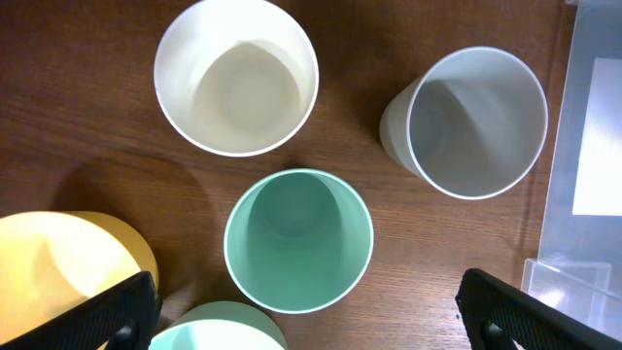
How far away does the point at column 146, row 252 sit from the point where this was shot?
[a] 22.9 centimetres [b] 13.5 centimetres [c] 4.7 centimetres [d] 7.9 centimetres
a
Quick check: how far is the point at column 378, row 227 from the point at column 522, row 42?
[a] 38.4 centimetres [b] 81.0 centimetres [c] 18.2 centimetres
c
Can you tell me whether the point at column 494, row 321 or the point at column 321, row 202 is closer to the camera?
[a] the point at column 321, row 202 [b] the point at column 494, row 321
b
